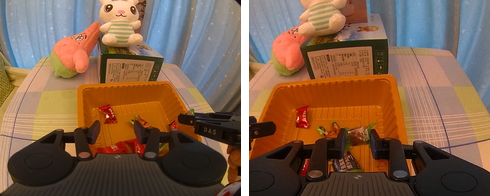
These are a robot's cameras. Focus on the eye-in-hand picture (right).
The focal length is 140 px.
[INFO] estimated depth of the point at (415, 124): 28.4 cm
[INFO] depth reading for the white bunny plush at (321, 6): 26.0 cm
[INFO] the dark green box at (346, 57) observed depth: 31.1 cm
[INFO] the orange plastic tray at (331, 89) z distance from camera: 28.5 cm
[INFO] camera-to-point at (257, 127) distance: 13.2 cm
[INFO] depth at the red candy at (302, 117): 28.0 cm
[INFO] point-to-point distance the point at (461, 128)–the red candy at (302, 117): 34.1 cm
